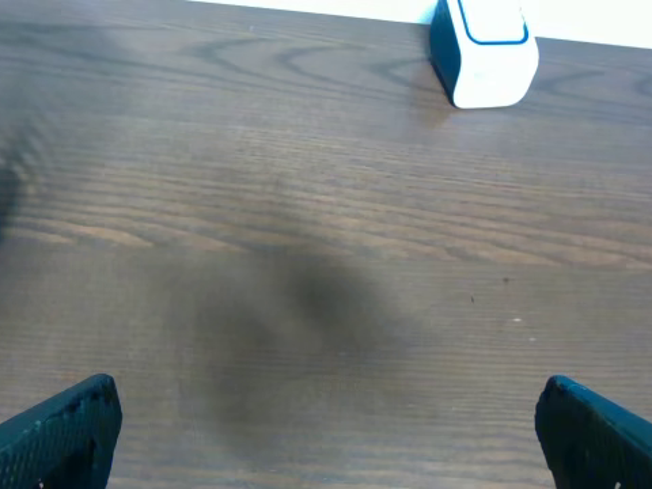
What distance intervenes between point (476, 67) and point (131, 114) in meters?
0.34

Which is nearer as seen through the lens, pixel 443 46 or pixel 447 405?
pixel 447 405

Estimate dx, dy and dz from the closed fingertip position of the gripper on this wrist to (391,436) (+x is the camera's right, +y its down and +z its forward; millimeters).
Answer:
(45, 94, 198)

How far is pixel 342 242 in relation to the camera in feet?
1.22

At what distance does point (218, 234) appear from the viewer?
361mm

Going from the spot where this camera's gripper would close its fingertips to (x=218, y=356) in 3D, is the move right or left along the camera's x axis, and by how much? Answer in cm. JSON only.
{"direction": "left", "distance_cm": 7.5}

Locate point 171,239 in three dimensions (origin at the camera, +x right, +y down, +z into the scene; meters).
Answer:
(-0.123, -0.004, 0.353)

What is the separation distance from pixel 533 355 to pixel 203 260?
265 millimetres

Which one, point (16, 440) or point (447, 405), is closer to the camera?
point (16, 440)

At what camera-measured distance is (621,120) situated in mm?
503

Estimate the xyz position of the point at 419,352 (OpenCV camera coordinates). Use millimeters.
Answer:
(69, 80, 327)

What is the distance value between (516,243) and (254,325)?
23.9cm

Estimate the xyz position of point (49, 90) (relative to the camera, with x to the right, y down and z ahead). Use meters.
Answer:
(-0.269, -0.150, 0.426)

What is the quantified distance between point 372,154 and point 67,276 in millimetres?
282

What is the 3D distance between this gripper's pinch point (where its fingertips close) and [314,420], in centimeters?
21.5

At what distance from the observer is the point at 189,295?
1.081 ft

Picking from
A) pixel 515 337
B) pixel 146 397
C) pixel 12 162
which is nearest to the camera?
pixel 146 397

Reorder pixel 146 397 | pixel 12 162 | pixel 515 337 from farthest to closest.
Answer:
pixel 12 162 → pixel 515 337 → pixel 146 397

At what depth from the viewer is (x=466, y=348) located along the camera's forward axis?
1.093 ft

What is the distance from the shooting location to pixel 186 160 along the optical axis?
1.306 feet

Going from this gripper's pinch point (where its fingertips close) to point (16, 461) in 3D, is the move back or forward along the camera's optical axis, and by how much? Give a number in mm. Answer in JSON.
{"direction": "back", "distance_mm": 27}

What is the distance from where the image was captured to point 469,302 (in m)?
0.35

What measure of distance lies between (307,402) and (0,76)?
0.43 meters

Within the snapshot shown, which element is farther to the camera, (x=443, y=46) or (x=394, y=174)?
(x=443, y=46)

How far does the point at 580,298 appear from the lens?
368 millimetres

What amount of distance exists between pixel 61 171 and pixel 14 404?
19.3 cm

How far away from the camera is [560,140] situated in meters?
0.47
